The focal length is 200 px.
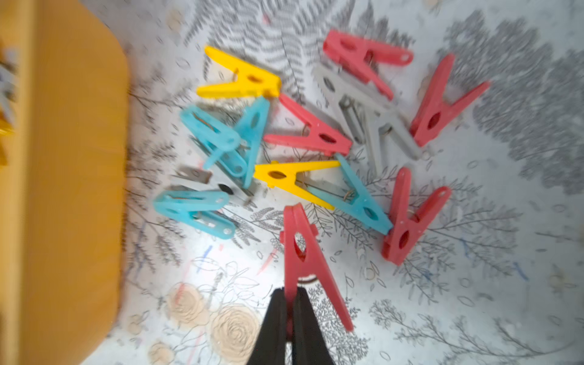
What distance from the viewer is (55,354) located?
10.3 cm

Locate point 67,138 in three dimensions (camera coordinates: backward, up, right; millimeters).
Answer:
(-102, 20, -110)

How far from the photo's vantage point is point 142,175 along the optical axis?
14.8 cm

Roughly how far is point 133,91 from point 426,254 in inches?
9.09

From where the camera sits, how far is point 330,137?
13.1 cm

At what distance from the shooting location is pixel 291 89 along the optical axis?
142 millimetres

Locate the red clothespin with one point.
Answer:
(303, 249)

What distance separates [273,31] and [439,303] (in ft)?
0.68

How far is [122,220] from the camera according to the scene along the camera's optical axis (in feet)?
0.48

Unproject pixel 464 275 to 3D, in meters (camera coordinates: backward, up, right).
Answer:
(-0.135, -0.057, 0.116)

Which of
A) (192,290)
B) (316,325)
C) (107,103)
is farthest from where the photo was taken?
(192,290)

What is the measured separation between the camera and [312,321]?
0.07 metres

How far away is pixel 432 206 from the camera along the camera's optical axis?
0.13 meters

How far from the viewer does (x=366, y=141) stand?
0.445ft

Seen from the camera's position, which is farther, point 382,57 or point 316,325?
point 382,57

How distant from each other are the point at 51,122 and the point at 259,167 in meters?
0.10

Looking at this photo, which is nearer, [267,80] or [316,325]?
[316,325]

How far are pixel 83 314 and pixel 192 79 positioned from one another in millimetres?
150
